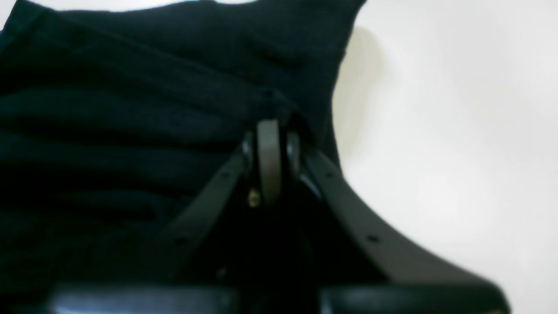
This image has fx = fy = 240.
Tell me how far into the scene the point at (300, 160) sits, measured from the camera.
9.4 cm
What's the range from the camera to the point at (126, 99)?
14.2 cm
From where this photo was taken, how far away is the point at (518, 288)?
10.7 cm
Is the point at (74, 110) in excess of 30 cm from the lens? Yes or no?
No
